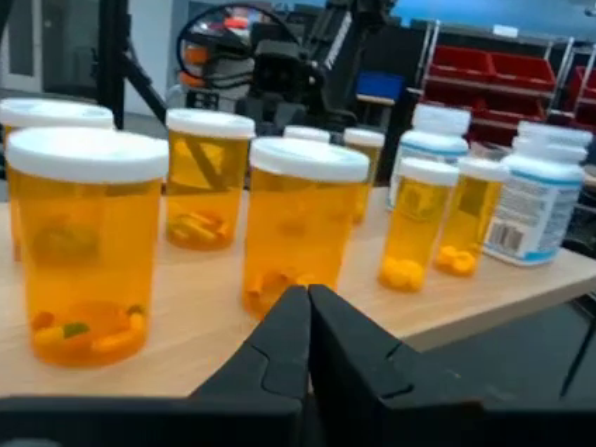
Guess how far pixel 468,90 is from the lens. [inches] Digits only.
166.5
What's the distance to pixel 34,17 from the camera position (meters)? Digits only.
4.126
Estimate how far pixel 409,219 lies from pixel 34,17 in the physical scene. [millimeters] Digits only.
5090
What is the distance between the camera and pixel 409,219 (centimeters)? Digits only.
21.4
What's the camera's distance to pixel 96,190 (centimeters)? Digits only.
11.5
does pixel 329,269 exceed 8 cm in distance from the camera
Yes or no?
Yes
